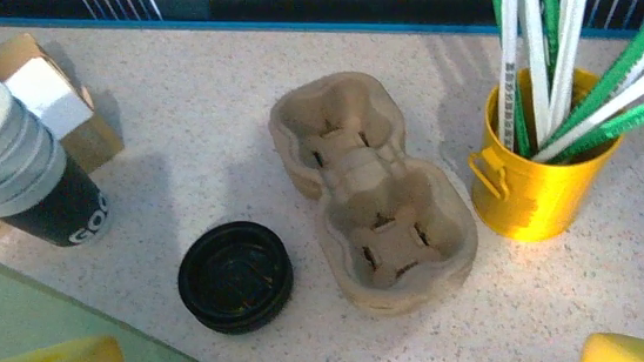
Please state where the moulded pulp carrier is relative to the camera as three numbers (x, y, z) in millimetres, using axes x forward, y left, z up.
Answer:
(353, -21, -1)
